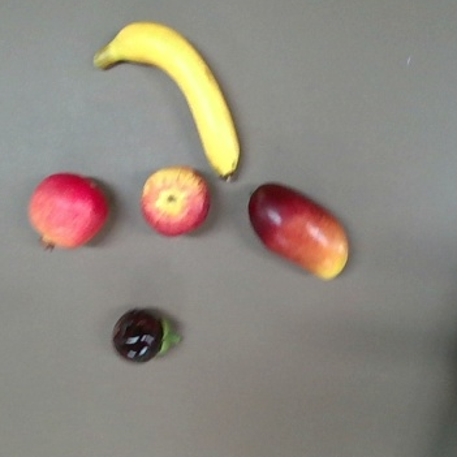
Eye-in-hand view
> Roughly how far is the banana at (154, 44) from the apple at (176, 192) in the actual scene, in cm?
15.0 cm
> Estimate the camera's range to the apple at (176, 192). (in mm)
502 mm
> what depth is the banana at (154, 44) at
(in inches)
19.8 in
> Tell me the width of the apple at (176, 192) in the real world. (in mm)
70 mm
